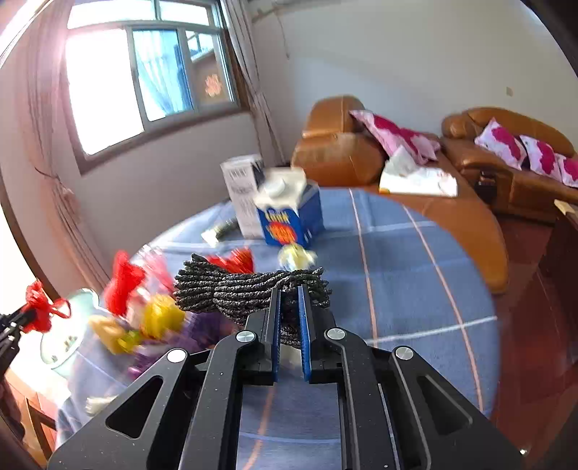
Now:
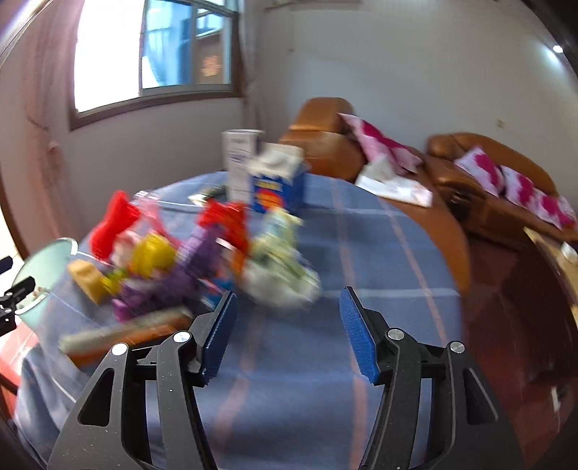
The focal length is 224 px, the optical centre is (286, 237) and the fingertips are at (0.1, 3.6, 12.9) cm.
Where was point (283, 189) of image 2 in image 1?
[291, 221]
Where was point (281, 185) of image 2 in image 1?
[288, 217]
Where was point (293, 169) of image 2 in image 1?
[297, 198]
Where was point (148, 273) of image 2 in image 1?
[160, 337]
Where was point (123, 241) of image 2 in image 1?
[134, 300]
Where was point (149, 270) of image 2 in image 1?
[159, 334]
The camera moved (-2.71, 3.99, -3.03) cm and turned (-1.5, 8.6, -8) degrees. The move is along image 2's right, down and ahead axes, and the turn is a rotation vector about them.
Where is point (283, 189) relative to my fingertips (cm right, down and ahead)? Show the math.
Match in image 1: (291, 221)
Lens distortion: small
With the camera's turn undone = (291, 221) rotated by (1.5, -8.6, 8) degrees = (260, 213)
Shift in y = 213 − 189 = 24 px
Pixels from centre = 213 − 237 = -24 px
Depth = (focal length × move down − pixels from centre × move ahead) ÷ shift = (224 × 3.99 − (-24) × (-3.03)) ÷ 24 = (893.76 − 72.72) ÷ 24 = 821.04 ÷ 24 = 34.2 cm
Right of the camera = (x − centre x) × depth ÷ focal length = (283 − 286) × 34.2 ÷ 224 = -0.5 cm
Down from the camera = (y − centre y) × depth ÷ focal length = (189 − 237) × 34.2 ÷ 224 = -7.3 cm
From the fingertips = (right, down, depth) − fingertips = (-0.5, -7.3, 34.2) − (0.1, 3.6, 12.9) = (-0.6, -10.9, 21.3) cm
Would closing now pinch that exact spot? no
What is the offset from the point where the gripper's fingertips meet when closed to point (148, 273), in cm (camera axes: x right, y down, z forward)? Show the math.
Match in image 1: (160, 337)
Lens distortion: too large to triangulate
Depth by eye ≈ 19.4 cm
Right of the camera ≈ -14.0 cm
Down from the camera ≈ 3.7 cm
From the fingertips = (right, down, depth) − fingertips = (-14.0, 3.7, 19.4) − (0.1, 3.6, 12.9) = (-14.1, 0.1, 6.5) cm
Would closing now pinch that exact spot? no
